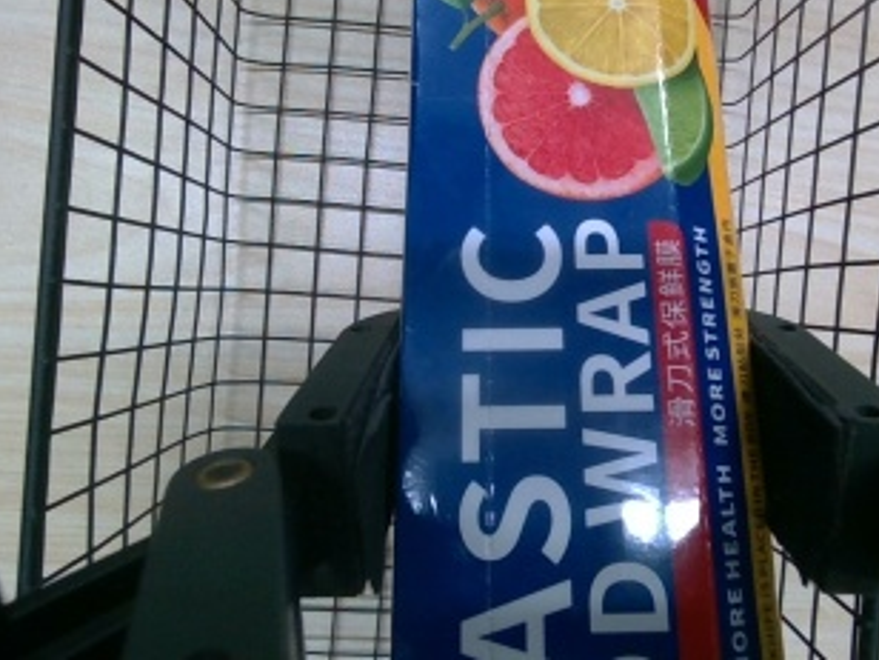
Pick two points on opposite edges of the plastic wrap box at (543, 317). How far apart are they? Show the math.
Real size: about 4.3 cm
Edges: (403, 317), (743, 317)
Size in pixels = 743 - 403 = 340 px
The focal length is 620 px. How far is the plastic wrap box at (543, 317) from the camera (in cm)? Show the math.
Distance = focal length * real size / size in pixels = 620 * 4.3 / 340 = 7.8 cm
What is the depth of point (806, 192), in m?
0.19
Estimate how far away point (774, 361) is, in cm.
7.9
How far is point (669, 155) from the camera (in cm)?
8.2
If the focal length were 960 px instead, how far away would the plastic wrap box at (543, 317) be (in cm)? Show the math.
Distance = focal length * real size / size in pixels = 960 * 4.3 / 340 = 12.1 cm
